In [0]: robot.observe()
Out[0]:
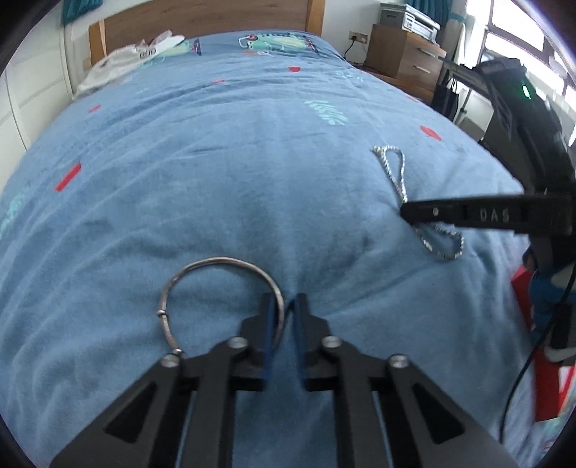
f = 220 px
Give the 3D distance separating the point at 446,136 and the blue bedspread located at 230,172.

41.5cm.

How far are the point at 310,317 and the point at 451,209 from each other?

10.8cm.

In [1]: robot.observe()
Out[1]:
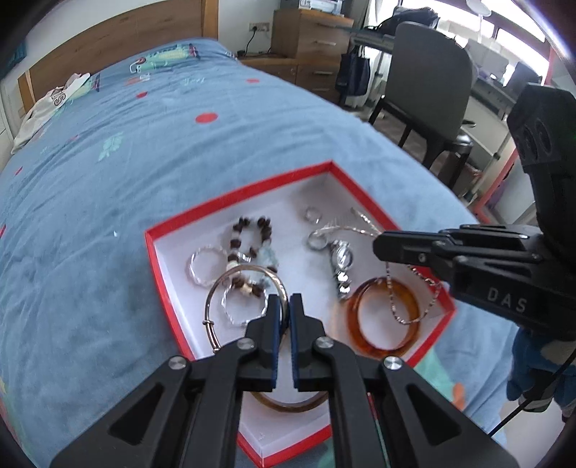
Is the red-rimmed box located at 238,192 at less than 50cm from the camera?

Yes.

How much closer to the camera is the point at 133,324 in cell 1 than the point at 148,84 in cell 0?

23.7cm.

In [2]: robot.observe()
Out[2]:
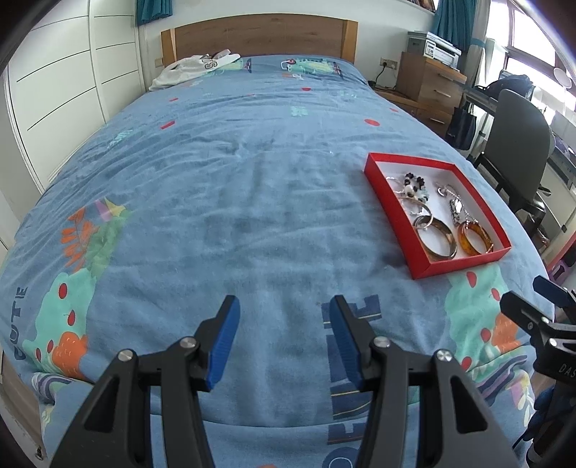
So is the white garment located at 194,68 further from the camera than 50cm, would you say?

Yes.

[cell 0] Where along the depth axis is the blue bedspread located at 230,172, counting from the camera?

16.1cm.

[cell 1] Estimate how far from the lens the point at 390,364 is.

6.3cm.

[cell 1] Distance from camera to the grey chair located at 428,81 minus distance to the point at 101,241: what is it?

37.0cm.

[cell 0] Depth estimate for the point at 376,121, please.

27.4cm.

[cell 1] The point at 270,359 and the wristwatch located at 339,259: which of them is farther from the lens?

The wristwatch located at 339,259.

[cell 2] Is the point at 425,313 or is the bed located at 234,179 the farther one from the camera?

The bed located at 234,179.

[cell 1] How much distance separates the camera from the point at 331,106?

44.8cm.

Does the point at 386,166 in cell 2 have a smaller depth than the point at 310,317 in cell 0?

No.

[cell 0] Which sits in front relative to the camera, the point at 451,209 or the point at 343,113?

The point at 451,209.

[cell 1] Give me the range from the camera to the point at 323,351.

7.4cm.

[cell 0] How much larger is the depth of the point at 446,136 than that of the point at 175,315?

20.5cm.

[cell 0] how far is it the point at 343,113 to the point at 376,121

5.2cm.

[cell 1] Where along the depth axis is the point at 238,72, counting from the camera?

61.1cm.

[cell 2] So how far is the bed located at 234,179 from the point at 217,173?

3.5cm.

